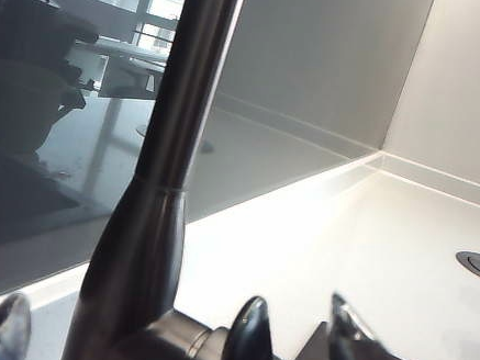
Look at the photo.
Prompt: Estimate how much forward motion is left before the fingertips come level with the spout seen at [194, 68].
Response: Counting only the direction the gripper points, the spout seen at [194, 68] is ahead of the jaw tips by 0.124 metres.

